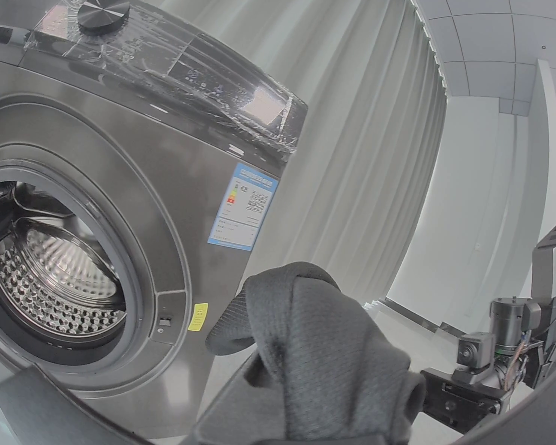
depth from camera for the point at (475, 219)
It's roughly 1.49 m from the lens.
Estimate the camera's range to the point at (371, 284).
About 1.62 m.
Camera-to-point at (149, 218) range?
It's roughly 0.21 m from the lens.
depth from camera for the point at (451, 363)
It's 0.98 m away.
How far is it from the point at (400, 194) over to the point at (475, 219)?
~1.16 m
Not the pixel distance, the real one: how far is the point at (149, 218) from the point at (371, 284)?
My estimate is 1.82 m.
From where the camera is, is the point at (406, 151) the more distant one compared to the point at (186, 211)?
Yes
